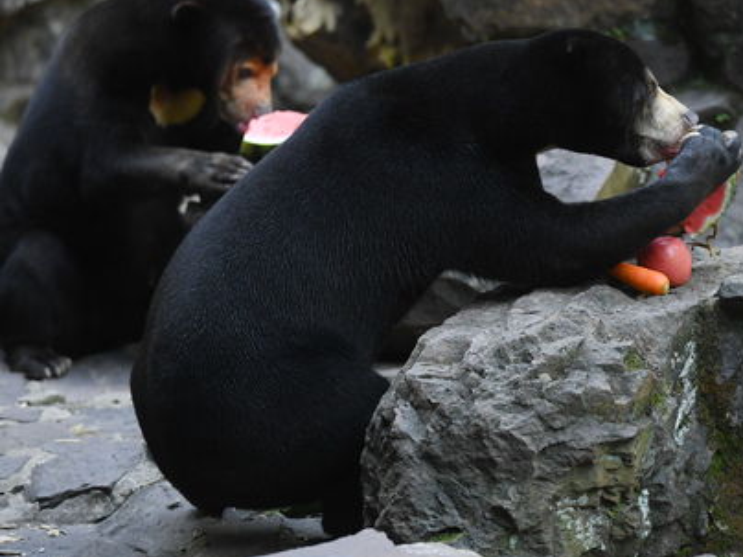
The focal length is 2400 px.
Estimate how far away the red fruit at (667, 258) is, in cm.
687.5
